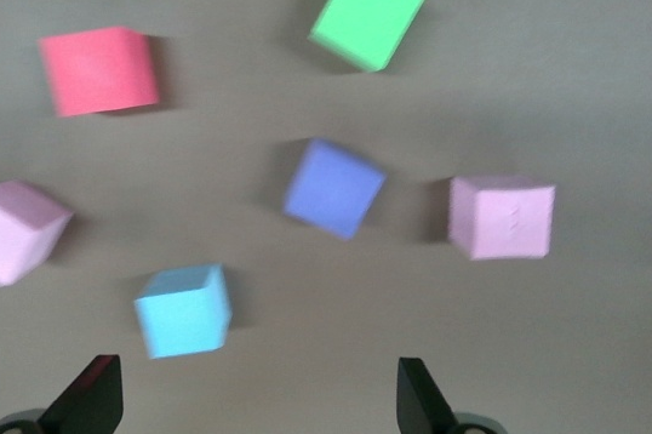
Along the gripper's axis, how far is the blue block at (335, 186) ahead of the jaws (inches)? 8.9 inches
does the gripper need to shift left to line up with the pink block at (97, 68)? yes
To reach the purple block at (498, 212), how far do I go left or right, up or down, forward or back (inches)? 7.3 inches right, then 1.5 inches up, then 9.0 inches forward
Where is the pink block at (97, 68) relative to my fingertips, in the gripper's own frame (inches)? 5.4 inches left, then 5.9 inches up, then 8.1 inches forward
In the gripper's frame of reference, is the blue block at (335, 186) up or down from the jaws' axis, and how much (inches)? 2.3 inches up
